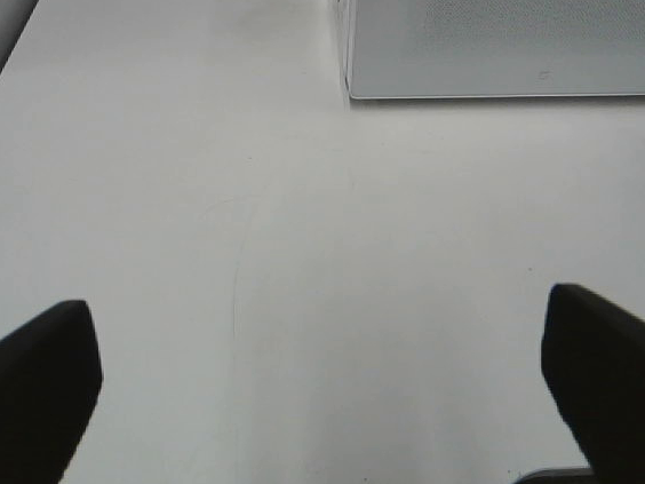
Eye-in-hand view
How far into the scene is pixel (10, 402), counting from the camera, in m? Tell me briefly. From the lens, pixel (10, 402) is about 0.092 m away.
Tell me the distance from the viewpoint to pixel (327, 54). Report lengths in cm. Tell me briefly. From where the picture was taken, pixel (327, 54) is about 59.2 cm away.
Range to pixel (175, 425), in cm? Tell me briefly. Seen from the camera, pixel (175, 425) lies at a depth of 36.0 cm.
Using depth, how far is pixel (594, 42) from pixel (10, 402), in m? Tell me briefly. The real-world distance between pixel (594, 42) and pixel (10, 402) is approximately 0.532 m.
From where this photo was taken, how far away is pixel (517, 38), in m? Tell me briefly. From the viewpoint of this photo, pixel (517, 38) is 0.484 m away.
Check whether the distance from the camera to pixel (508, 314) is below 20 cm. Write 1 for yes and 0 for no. 0
